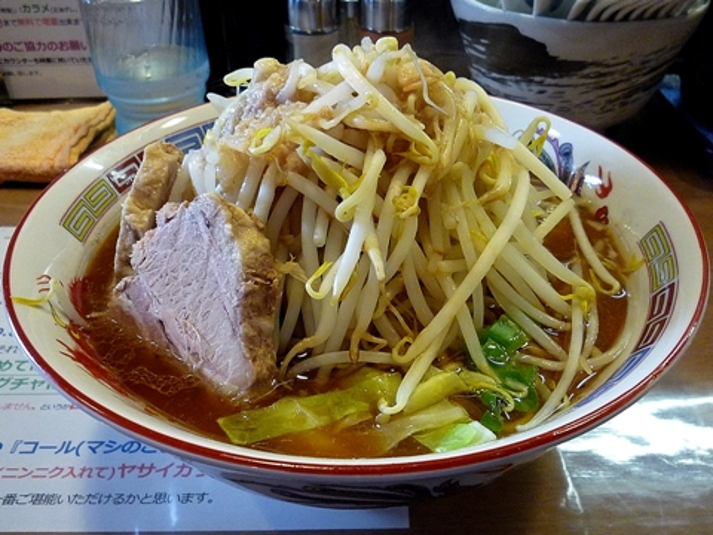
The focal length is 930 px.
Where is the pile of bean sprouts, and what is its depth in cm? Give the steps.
Location: (403, 219)
Opposite edges: (228, 79), (605, 364)
Apparent size = sqrt((605 - 228)^2 + (364 - 79)^2) = 473 px
Real size ≈ 14.3 cm
Depth = focal length * real size / apparent size = 930 * 14.3 / 473 = 28.1 cm
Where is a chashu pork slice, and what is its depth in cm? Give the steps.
Location: (207, 293)
Opposite edges: (171, 204), (250, 396)
Apparent size = sqrt((250 - 171)^2 + (396 - 204)^2) = 208 px
Real size ≈ 6.0 cm
Depth = focal length * real size / apparent size = 930 * 6.0 / 208 = 26.8 cm
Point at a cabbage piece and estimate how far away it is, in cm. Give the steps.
Location: (311, 410)
Opposite edges: (226, 433), (397, 387)
Apparent size = sqrt((397 - 226)^2 + (433 - 387)^2) = 177 px
Real size ≈ 5.0 cm
Depth = focal length * real size / apparent size = 930 * 5.0 / 177 = 26.3 cm
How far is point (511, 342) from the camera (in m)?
0.284
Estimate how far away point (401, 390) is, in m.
0.265
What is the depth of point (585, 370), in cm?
28.0
